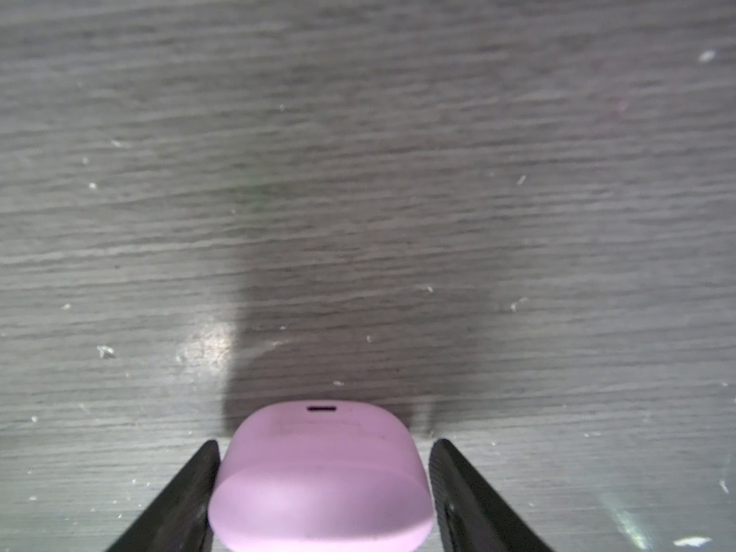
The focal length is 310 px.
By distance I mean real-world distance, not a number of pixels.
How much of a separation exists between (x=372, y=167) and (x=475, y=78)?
27mm

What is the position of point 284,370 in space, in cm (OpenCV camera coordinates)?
(-2.5, 2.6, 8.9)

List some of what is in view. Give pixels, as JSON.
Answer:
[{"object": "pink charging case", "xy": [321, 477]}]

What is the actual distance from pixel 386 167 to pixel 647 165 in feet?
0.196

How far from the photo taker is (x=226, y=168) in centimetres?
6.8

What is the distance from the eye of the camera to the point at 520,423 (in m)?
0.106

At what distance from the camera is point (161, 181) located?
67 mm

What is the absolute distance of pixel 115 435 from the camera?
92mm

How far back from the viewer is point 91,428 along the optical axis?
9.0cm

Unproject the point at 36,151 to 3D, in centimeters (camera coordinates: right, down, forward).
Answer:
(-7.5, -2.7, 6.1)

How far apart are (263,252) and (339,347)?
0.033 m

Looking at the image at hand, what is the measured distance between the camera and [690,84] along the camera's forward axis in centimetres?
7.4

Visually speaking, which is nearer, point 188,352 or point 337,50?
point 337,50

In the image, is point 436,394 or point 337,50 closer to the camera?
point 337,50

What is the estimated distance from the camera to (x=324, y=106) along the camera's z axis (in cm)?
6.6

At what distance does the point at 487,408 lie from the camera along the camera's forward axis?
0.335 ft

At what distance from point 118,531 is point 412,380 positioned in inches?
5.08

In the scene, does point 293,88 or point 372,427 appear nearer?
point 293,88
